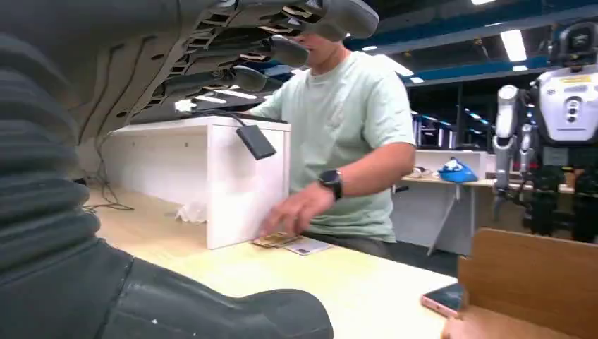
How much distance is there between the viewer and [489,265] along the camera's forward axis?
0.23 metres

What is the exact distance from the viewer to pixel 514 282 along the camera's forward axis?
22.0cm

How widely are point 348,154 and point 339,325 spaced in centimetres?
59.5

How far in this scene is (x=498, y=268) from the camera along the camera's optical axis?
0.23m

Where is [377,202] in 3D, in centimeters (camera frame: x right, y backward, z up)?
(23.4, -90.1, -9.1)

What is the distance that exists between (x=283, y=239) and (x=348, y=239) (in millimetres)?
303

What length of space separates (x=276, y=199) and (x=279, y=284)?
267 mm

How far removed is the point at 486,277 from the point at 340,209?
66.3cm

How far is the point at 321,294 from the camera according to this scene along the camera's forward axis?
0.40m

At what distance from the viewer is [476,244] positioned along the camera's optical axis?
9.17 inches

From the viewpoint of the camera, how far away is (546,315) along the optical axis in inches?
8.30

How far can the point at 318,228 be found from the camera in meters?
0.92

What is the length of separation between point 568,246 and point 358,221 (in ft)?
2.28

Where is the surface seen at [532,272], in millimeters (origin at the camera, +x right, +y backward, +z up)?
(165, -214, -71)

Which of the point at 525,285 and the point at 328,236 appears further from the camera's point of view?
the point at 328,236

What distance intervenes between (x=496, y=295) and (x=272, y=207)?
1.586 feet

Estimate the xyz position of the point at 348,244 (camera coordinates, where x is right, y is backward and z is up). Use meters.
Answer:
(0.141, -0.869, -0.206)

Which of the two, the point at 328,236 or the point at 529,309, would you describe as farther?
the point at 328,236

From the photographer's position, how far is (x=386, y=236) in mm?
906

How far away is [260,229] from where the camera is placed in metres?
0.65
